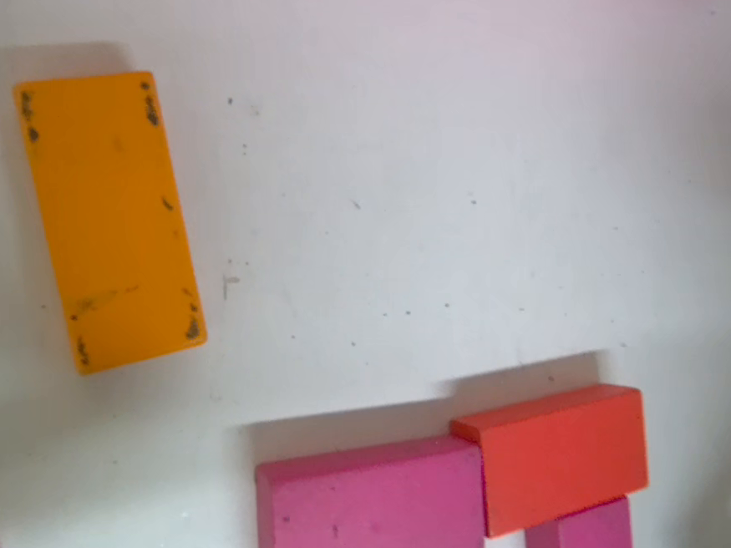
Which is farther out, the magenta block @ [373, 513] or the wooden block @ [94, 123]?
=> the magenta block
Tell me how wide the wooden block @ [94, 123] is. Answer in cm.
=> 2.8 cm
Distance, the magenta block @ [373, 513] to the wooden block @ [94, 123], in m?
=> 0.106 m
